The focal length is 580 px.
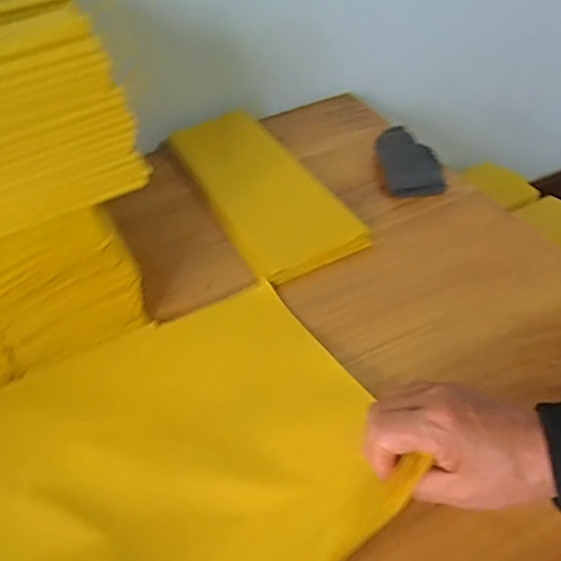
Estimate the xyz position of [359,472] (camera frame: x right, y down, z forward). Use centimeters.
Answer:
(5.5, 13.6, 41.0)

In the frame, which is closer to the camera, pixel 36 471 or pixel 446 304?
pixel 36 471

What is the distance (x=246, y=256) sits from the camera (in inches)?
24.36

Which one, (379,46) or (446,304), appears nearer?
(446,304)

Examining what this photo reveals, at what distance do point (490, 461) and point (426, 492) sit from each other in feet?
0.152

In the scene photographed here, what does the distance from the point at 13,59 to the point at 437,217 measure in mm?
434

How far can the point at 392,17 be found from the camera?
130.0cm

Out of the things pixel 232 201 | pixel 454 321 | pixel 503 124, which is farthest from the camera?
pixel 503 124

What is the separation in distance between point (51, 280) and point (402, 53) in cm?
106.6

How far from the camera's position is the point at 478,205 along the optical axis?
64.1 centimetres

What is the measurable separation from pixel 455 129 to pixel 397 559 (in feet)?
3.640

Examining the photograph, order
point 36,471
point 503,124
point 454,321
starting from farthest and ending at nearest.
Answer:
1. point 503,124
2. point 454,321
3. point 36,471

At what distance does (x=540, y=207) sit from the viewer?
0.954 m

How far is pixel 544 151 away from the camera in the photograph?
127.2cm

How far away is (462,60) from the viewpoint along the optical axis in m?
1.271

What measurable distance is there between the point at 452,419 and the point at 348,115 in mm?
560

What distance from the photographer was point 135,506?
1.365ft

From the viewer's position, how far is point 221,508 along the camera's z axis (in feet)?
1.341

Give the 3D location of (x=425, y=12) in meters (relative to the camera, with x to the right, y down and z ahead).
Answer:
(0.316, -0.585, 1.270)

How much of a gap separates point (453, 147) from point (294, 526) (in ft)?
3.651

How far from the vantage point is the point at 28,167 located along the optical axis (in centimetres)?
47.7

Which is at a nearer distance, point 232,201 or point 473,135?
point 232,201

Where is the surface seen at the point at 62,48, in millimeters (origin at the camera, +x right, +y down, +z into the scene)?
(-171, -182, 455)
